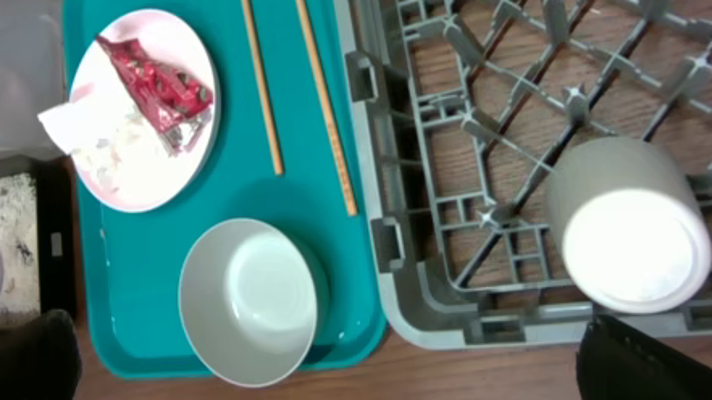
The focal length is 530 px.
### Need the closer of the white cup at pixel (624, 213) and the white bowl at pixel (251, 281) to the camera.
The white cup.

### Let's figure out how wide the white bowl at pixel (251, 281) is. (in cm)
11.8 centimetres.

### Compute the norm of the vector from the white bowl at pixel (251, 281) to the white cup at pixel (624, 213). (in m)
0.296 metres.

